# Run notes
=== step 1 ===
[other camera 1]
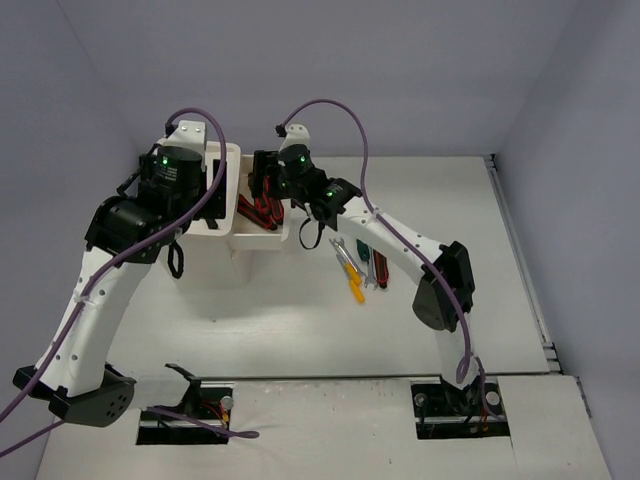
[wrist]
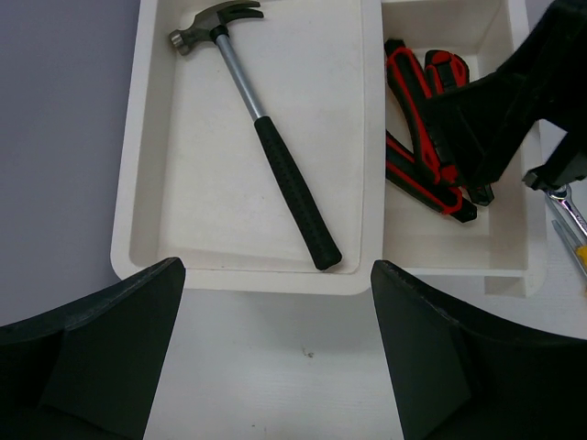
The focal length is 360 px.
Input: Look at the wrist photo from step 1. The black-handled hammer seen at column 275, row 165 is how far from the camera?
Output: 27.4 cm or so.
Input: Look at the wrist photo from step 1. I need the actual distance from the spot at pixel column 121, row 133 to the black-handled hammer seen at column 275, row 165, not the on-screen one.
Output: Straight line: 41.6 cm.
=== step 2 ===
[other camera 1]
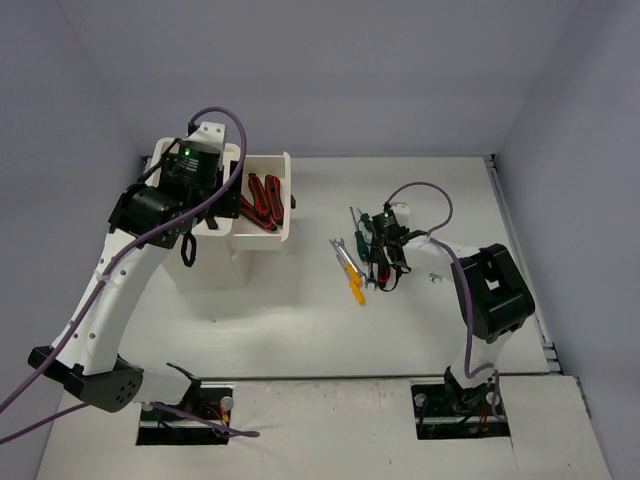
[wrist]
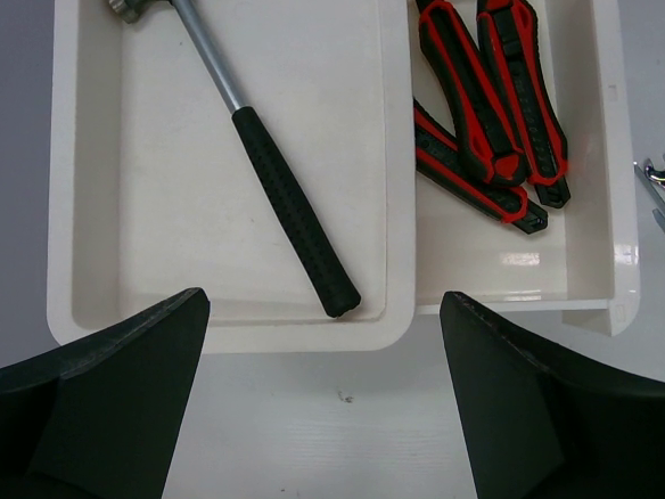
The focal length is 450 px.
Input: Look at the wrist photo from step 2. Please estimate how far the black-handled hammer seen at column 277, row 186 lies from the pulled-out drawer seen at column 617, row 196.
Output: About 18.8 cm, straight-line.
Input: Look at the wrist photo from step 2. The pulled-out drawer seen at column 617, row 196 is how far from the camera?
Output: The pulled-out drawer seen at column 617, row 196 sits about 24.2 cm away.
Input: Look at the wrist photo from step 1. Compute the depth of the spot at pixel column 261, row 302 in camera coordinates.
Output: Roughly 51.6 cm from the viewpoint.
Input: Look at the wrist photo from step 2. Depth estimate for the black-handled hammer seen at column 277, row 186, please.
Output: Roughly 24.4 cm from the viewpoint.
